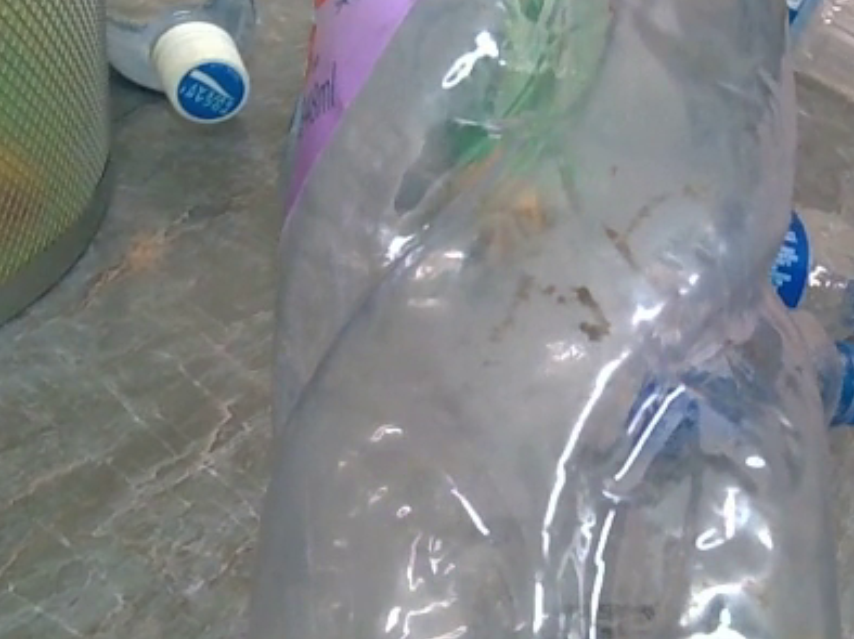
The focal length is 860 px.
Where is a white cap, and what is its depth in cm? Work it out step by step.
Pixel: (196, 57)
Edges: (164, 90), (239, 52)
Apparent size = √((239 - 164)² + (90 - 52)²) = 84 px
Actual size ≈ 3.1 cm
Distance from the camera = focal length × actual size / apparent size = 860 × 3.1 / 84 = 31.7 cm
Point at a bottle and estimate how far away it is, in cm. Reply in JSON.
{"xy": [183, 14], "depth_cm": 31.5}
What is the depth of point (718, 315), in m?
0.075
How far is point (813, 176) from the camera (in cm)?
47.1
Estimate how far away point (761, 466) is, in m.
0.068
